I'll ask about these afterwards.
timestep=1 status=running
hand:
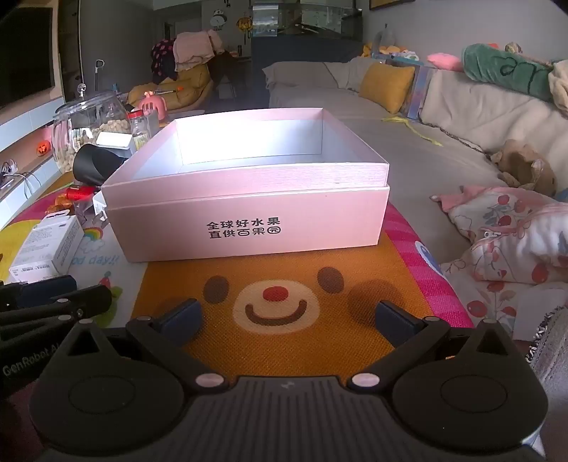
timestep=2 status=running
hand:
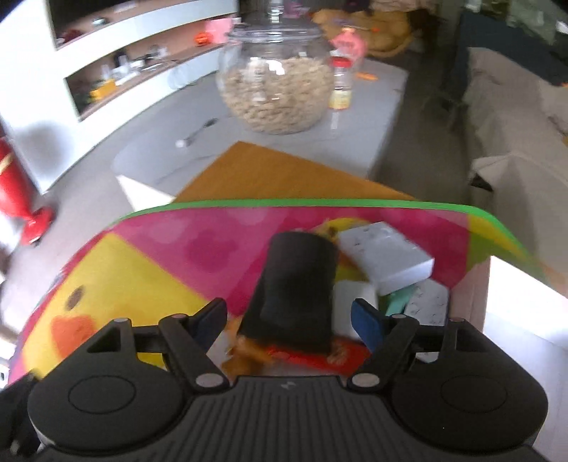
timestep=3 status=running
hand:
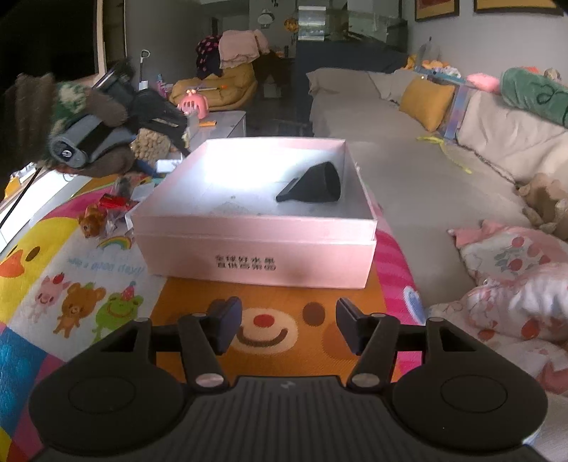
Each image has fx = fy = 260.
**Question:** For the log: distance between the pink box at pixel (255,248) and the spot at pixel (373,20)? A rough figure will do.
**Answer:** 268 cm

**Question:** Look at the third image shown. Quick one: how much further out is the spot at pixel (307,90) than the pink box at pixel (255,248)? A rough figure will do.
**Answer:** 174 cm

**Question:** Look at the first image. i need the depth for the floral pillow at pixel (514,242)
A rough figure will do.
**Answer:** 20 cm

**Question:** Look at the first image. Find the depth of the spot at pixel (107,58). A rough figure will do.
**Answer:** 228 cm

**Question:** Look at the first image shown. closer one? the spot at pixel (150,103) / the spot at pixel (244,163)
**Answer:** The spot at pixel (244,163)

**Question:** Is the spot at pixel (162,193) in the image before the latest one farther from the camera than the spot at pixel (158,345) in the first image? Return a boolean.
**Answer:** True

